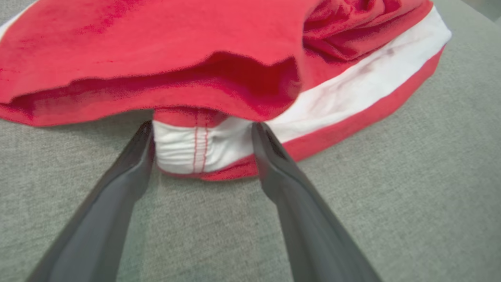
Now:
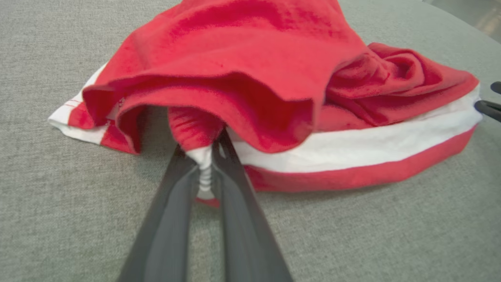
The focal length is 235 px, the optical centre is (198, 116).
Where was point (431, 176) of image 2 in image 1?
[380, 131]
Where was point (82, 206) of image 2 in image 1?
out of view
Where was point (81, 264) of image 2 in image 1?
out of view
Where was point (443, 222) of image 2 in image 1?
[391, 178]
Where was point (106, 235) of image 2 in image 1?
out of view
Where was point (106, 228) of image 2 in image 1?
out of view
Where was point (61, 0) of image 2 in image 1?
out of view
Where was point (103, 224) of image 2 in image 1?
out of view
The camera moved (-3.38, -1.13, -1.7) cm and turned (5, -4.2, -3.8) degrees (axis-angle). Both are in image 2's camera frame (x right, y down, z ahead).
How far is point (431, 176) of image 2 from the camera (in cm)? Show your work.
In image 1: (380, 131)
Lens distortion: too large to triangulate
Estimated depth ≈ 15.3 cm
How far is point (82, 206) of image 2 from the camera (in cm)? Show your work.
In image 1: out of view, so can't triangulate
Estimated depth ≈ 10.9 cm
